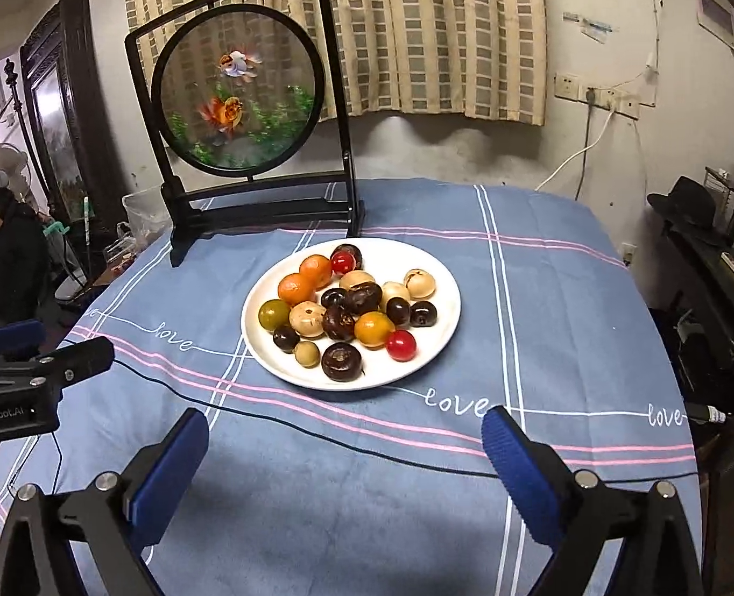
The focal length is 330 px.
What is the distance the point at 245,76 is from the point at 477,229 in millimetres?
434

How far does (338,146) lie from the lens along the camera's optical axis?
1.098m

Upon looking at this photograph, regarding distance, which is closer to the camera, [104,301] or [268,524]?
[268,524]

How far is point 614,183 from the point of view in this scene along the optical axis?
908mm

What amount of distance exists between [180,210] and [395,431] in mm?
554

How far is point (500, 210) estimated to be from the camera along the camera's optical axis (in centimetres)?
54.1

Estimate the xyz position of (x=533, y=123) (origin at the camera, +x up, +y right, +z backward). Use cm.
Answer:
(51.0, 48.9, -77.8)

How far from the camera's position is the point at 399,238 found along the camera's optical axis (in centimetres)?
51.4

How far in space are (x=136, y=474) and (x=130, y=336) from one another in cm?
44.6

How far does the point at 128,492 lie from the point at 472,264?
447mm

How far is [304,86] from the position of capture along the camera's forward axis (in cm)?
40.7

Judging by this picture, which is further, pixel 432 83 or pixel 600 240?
pixel 432 83

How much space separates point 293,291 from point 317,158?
3.025ft

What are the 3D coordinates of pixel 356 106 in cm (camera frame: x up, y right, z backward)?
(58.5, -2.4, -88.7)

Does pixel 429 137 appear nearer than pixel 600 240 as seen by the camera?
No

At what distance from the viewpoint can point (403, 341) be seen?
32.8 centimetres

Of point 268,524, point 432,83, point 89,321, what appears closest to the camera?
point 268,524

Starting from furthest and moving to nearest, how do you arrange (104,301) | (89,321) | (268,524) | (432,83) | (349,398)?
(432,83) > (104,301) > (89,321) > (349,398) > (268,524)

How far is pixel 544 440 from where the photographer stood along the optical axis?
25.0 centimetres

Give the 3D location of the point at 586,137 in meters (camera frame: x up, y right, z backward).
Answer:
(0.554, 0.753, -0.844)

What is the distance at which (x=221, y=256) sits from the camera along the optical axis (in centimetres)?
53.7

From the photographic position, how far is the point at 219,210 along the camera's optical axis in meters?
0.562

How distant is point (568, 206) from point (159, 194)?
1306 mm
